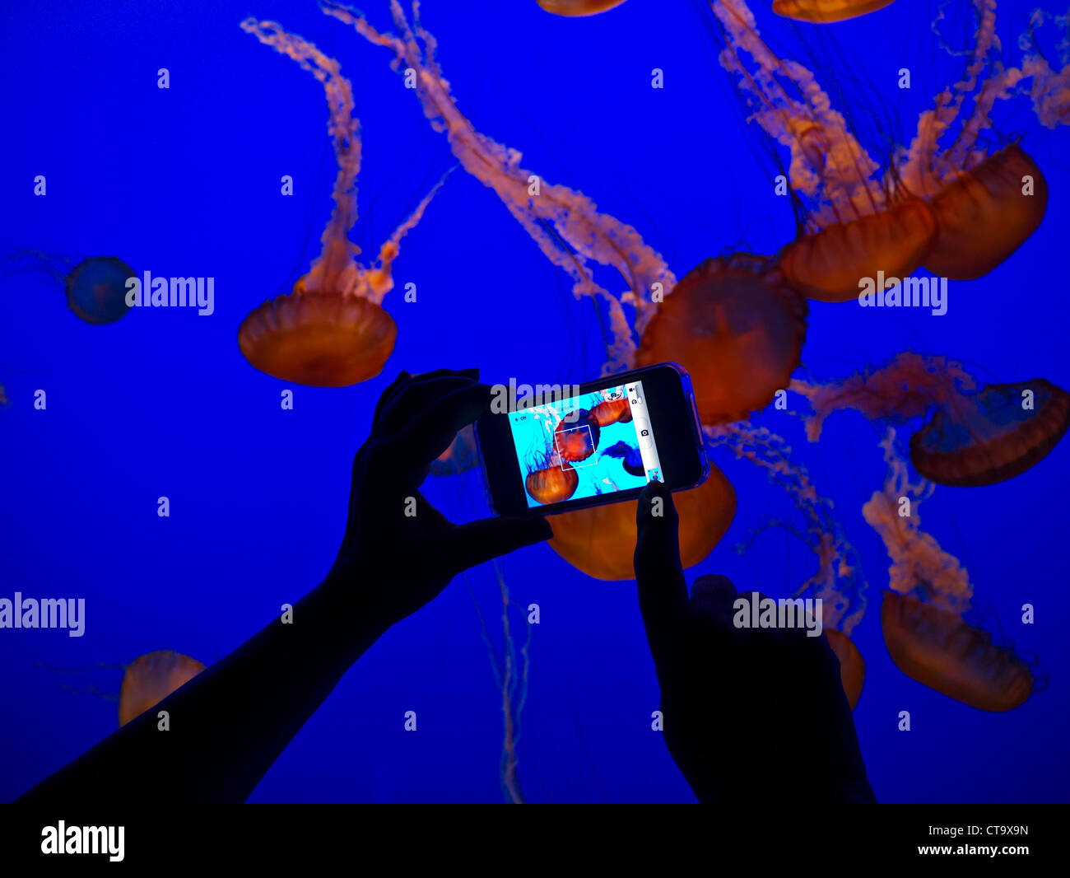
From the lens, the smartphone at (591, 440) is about 43 cm away.
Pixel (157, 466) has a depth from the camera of 55 cm.
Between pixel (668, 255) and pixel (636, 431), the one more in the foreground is pixel (636, 431).
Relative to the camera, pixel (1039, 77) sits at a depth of 52 cm.
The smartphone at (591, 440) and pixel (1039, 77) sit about 38 cm from each other.
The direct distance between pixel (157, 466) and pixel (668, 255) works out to 37 cm.
